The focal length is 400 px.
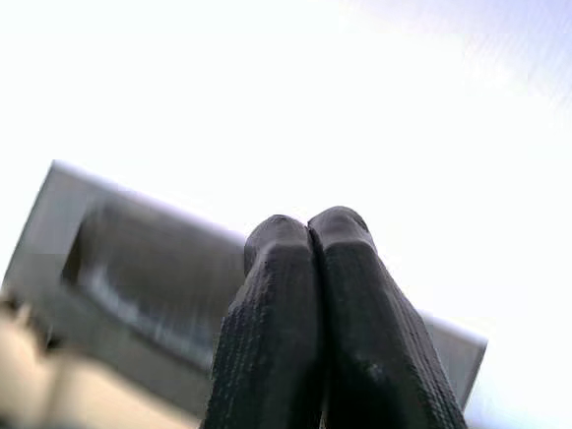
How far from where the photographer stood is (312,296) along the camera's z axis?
0.203ft

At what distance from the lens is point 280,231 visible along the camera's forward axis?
0.274 feet

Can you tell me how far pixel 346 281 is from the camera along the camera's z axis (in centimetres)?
6.4

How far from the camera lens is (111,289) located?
13.54 inches

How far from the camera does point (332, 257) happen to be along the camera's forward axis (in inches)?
2.74

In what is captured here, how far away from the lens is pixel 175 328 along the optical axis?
0.338 m

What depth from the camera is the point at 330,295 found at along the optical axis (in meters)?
0.063

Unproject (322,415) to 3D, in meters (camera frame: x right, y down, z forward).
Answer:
(0.006, 0.032, 0.064)

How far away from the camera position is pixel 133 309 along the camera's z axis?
1.119 ft

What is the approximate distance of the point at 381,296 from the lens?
0.201 ft
